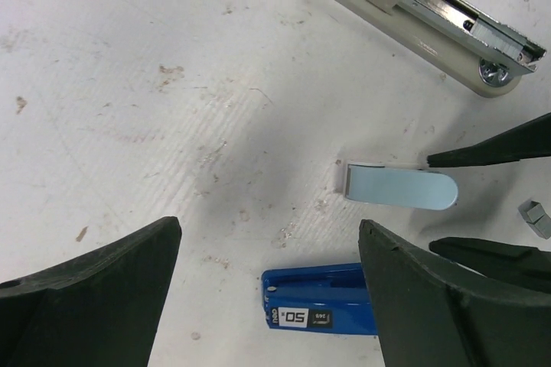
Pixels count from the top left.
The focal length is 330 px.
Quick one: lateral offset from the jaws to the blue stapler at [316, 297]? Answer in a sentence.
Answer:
The side offset from the fingertips to the blue stapler at [316, 297] works out to 2.8 centimetres right.
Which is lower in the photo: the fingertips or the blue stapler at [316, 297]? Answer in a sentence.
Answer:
The blue stapler at [316, 297] is lower in the photo.
